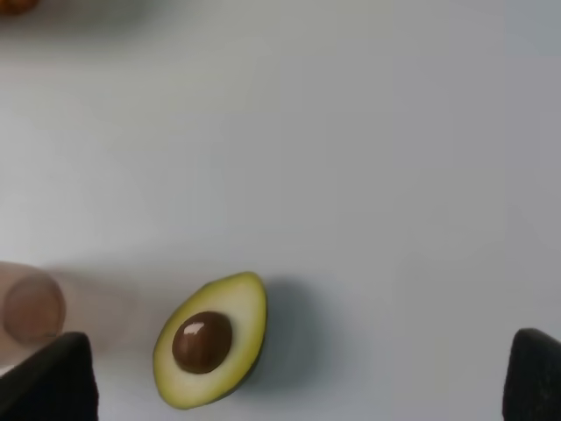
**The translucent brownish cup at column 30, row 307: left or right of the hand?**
left

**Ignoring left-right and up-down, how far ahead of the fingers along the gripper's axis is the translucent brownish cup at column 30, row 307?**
approx. 16.1 cm

